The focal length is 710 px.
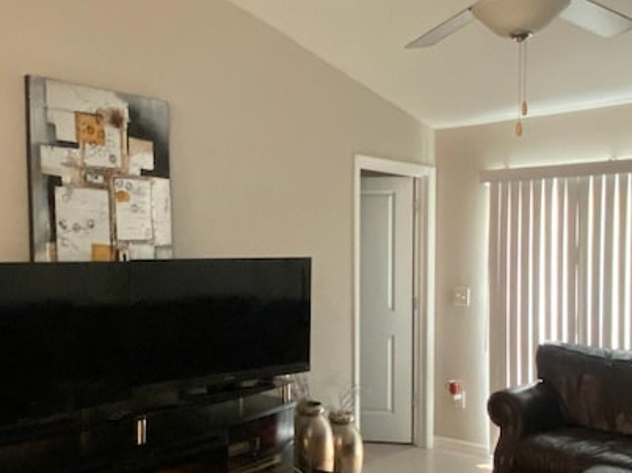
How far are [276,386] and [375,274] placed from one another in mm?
2076

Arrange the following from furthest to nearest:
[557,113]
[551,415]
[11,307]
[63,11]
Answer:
[557,113], [551,415], [63,11], [11,307]

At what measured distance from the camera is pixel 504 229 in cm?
498

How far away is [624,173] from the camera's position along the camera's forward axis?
4.45 meters

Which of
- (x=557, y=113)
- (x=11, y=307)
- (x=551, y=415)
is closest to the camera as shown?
(x=11, y=307)

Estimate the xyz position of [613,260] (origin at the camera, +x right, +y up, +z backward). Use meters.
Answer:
(1.89, -0.16, -4.49)

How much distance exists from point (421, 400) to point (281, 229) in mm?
1994

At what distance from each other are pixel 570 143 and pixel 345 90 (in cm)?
154

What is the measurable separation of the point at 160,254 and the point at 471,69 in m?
2.18

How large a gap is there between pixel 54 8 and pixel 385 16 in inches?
65.4

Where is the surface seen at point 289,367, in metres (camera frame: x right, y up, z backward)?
(-0.14, -0.69, -3.70)

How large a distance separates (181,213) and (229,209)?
1.10 feet

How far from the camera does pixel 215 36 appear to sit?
154 inches

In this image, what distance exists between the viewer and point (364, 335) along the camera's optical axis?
18.0 ft

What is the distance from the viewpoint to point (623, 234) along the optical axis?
446cm

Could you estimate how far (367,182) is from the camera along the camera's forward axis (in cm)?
551

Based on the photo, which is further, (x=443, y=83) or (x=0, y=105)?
(x=443, y=83)

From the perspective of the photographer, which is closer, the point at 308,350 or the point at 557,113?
the point at 308,350

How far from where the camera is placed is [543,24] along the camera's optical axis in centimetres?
231

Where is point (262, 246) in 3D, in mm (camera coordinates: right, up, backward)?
(-307, -62, -4129)

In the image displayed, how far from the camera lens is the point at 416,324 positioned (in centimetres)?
538

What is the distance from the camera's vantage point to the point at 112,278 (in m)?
2.93
